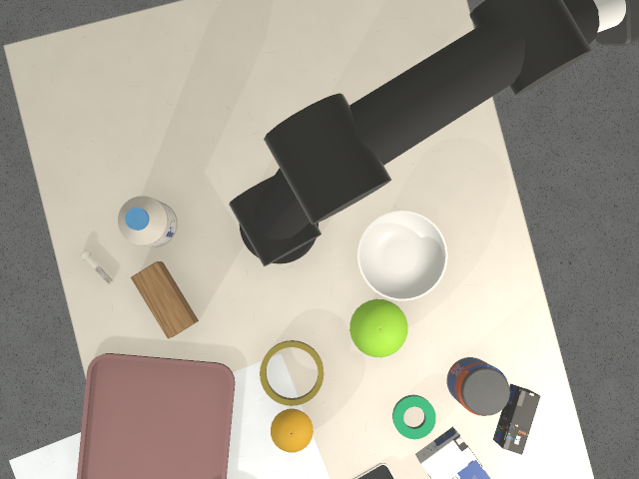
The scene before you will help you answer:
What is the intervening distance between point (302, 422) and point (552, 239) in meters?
0.977

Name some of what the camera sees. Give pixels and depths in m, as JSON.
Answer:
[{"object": "bolt", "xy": [96, 266], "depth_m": 1.376}, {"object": "bowl", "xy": [402, 255], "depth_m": 1.386}]

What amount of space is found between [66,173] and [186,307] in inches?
10.77

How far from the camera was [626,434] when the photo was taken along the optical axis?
2.084 m

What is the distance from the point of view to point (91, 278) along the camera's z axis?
4.555 feet

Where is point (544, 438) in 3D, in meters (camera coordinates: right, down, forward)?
(0.330, 0.292, 1.380)

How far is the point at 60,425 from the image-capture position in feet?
6.834

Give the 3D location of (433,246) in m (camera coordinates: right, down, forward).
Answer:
(0.166, 0.011, 1.373)

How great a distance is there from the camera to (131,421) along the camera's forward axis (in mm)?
1377

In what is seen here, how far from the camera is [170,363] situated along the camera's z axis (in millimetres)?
1380

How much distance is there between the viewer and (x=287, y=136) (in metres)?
0.868

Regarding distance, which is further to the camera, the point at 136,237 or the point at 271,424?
the point at 271,424

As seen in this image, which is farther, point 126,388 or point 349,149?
point 126,388

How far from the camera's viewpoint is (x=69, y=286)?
138.8 cm

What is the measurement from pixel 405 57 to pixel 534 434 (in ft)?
1.927

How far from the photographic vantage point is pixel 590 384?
208.8 cm

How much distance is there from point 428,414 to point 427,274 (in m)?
0.202
